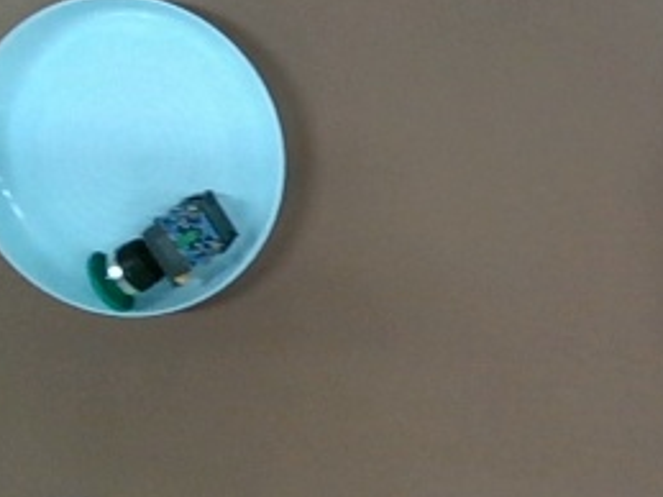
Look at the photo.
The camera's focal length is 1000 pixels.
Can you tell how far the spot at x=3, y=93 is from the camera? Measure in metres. 0.595m.
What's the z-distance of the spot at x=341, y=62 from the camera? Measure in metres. 0.562m.
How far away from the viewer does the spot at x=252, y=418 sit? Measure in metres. 0.628m.
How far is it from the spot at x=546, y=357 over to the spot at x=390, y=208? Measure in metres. 0.127m.
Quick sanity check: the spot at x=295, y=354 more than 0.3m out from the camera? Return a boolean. True
